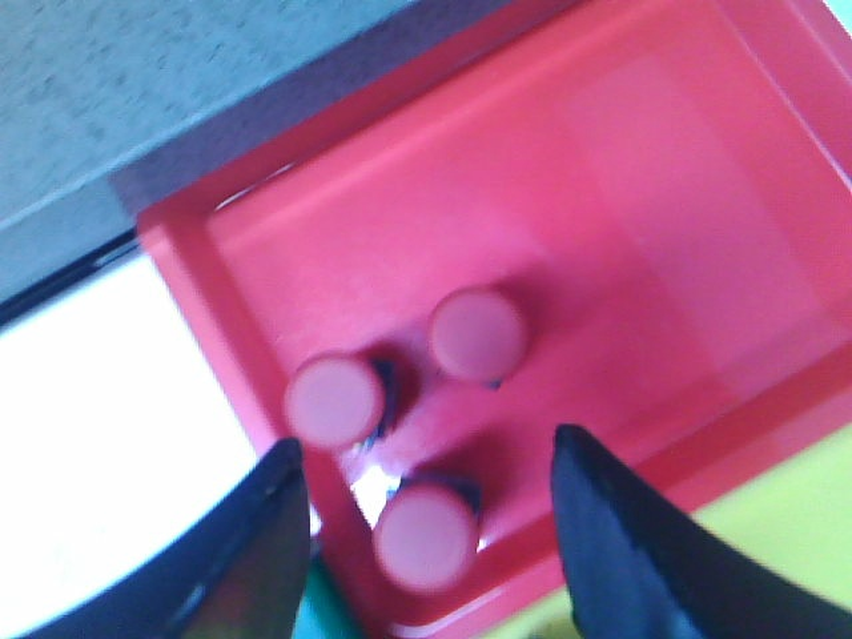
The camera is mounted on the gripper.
Jaw opening for the red button at x=427, y=531 in centimeters? Roughly is fine. Leave out the unit.
4
Work out how far the red tray at x=634, y=169 is from the red button at x=427, y=531. I need it in centimeters. Roughly is fine. Leave out the unit.
20
Need the farther of the red button at x=427, y=531 and the red tray from the camera.
red tray
